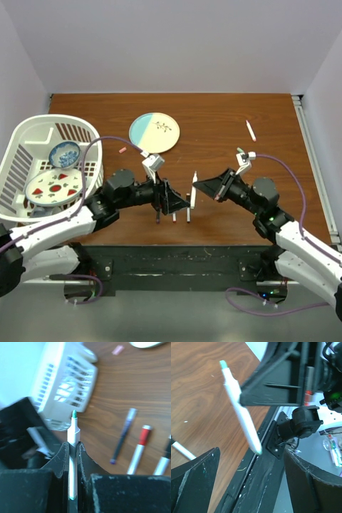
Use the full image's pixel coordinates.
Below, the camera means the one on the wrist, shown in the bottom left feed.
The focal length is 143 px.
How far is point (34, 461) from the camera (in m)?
0.239
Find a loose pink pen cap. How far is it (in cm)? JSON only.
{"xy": [118, 349], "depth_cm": 43.0}
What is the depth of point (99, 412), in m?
0.450
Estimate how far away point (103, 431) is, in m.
0.411
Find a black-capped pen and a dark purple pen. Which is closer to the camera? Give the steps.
Black-capped pen: at (166, 453), depth ≈ 23.7 cm
Dark purple pen: at (122, 435), depth ≈ 33.3 cm
Comparison: 23.7 < 33.3
Closer to the camera: black-capped pen
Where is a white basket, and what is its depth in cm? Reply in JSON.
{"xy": [64, 383], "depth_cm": 44.5}
